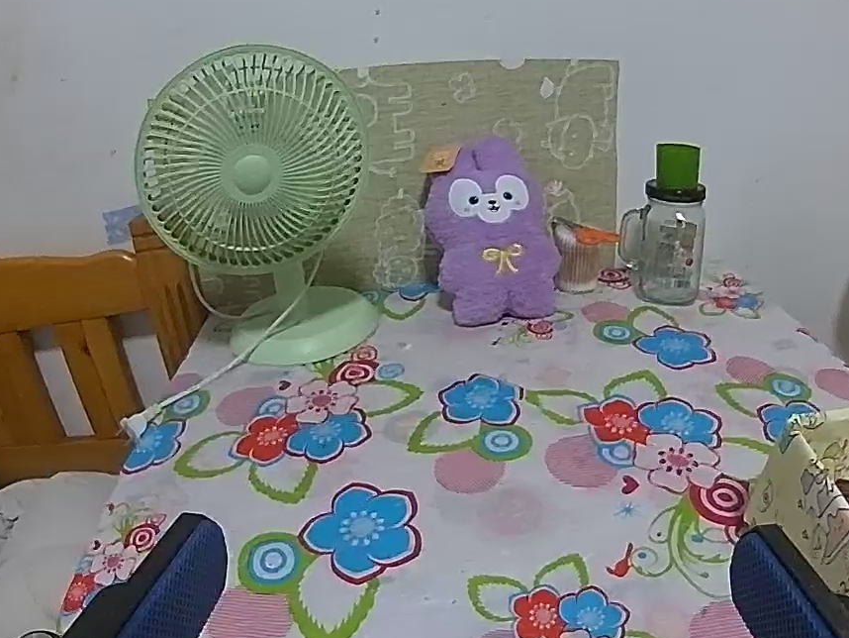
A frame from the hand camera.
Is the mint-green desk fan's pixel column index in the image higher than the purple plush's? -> No.
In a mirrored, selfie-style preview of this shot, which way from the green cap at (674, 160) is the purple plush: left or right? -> Right.
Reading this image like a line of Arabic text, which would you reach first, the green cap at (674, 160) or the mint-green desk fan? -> The green cap.
